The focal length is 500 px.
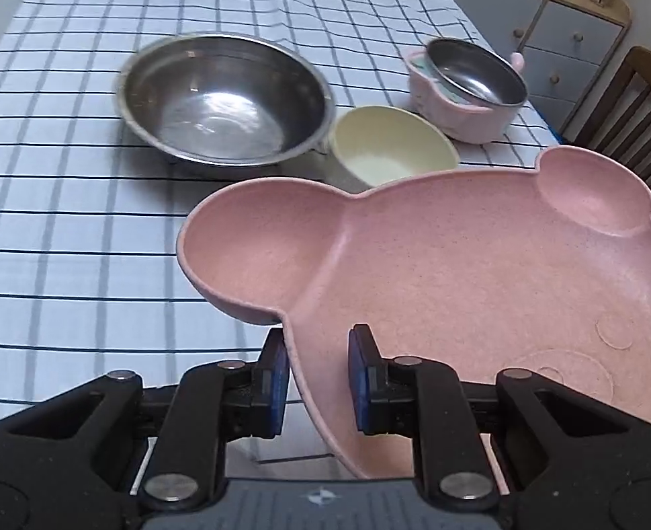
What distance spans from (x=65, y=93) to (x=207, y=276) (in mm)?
387

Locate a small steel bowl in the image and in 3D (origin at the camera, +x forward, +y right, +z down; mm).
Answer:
(475,77), at (545, 179, -219)

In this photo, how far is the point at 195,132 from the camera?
44.2cm

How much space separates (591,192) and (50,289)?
0.343m

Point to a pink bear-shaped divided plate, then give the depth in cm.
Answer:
(459, 282), 20.1 cm

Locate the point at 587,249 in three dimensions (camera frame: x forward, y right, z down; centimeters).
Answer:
(21.2, 12.2, -0.5)

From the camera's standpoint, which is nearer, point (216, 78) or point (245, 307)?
point (245, 307)

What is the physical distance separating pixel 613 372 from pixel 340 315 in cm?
12.1

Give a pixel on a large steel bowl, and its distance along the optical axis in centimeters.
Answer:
[225, 106], 47.0 centimeters

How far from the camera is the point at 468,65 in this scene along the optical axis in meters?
0.542

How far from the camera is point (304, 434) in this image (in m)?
0.312

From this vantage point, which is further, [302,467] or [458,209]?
[302,467]

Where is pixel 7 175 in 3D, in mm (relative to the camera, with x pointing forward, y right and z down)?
(359, -269, -69)

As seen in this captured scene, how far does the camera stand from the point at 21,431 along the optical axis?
7.2 centimetres

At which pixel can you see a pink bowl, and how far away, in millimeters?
[459,120], 480 millimeters

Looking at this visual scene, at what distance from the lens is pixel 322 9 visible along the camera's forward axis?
0.642m

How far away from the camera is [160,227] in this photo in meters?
0.374

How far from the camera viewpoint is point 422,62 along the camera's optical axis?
486 millimetres

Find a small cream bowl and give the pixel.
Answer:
[393, 146]

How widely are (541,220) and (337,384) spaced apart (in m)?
0.127

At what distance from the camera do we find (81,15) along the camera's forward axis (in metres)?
0.510

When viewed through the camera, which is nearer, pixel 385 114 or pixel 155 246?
pixel 155 246
